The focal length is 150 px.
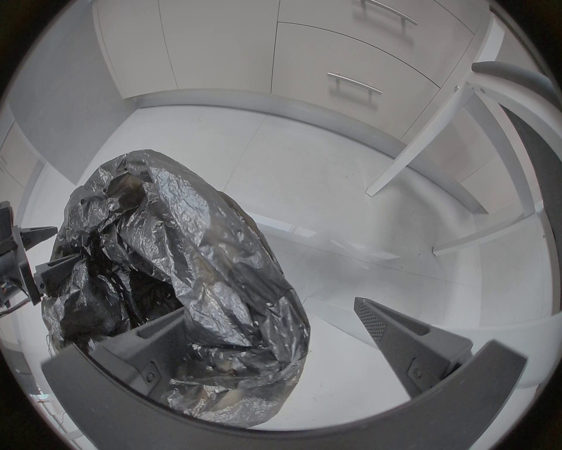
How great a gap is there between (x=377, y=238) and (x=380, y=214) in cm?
8.3

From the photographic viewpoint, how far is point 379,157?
19.80 inches

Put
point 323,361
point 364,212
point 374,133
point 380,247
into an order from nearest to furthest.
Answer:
point 323,361, point 380,247, point 364,212, point 374,133

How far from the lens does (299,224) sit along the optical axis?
1.199 ft

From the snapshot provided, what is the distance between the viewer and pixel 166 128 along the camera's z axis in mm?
443

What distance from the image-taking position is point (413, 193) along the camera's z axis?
46.3 centimetres

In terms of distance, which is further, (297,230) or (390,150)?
(390,150)

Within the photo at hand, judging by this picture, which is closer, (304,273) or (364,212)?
(304,273)

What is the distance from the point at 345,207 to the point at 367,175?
0.17 m

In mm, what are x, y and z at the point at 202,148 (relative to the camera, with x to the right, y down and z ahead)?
(-251, -246, 419)

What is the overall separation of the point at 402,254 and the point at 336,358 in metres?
0.33

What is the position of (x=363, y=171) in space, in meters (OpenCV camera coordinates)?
(0.283, -0.182, 0.459)

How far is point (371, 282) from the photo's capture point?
0.33m

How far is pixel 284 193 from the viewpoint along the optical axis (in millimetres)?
391

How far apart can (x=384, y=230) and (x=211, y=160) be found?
549 millimetres

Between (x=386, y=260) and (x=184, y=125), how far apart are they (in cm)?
81.5

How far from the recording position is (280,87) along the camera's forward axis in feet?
1.18

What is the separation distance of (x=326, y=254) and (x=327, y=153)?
0.33 meters

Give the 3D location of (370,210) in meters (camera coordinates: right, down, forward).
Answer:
(0.264, -0.044, 0.406)

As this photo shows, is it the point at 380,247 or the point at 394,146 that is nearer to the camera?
the point at 380,247

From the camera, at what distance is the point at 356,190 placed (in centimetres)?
42.4

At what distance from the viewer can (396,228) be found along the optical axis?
0.40 m

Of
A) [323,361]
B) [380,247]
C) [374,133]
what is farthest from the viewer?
[374,133]
